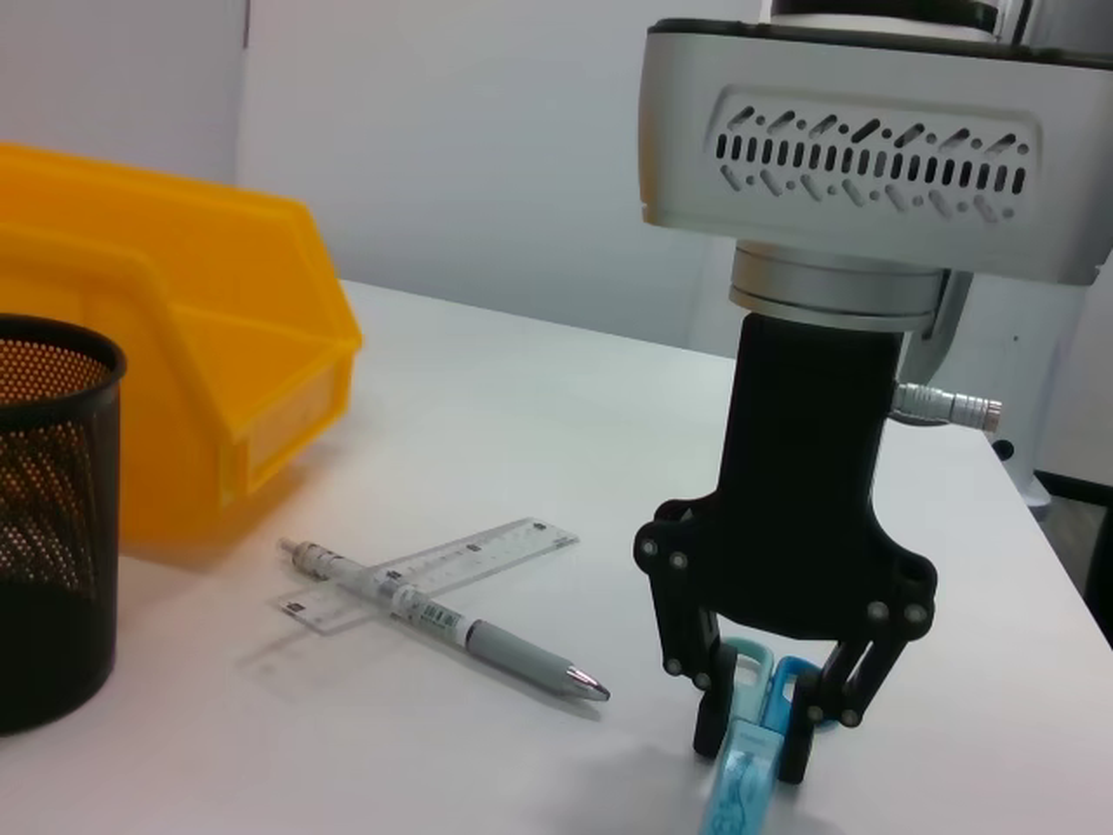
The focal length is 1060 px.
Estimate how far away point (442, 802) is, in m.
0.314
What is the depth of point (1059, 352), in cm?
200.9
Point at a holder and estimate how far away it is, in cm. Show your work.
Position in the image: (53, 522)
Opposite edges: (63, 322), (63, 715)
Apparent size = 715 - 322 = 393 px
Real size: about 12.2 cm
Distance from the camera = focal length * real size / apparent size = 1060 * 12.2 / 393 = 32.9 cm
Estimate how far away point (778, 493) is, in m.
0.278
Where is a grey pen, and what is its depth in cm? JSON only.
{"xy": [444, 620], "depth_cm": 38.9}
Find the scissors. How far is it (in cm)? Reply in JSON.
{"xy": [745, 783], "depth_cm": 33.2}
